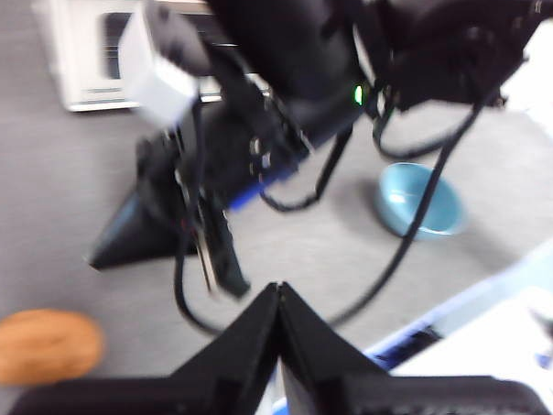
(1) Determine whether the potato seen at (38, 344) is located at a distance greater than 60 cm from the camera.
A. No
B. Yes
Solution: A. No
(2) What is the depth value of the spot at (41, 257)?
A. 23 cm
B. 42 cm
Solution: B. 42 cm
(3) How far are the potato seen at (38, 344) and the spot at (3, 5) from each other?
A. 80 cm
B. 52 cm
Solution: B. 52 cm
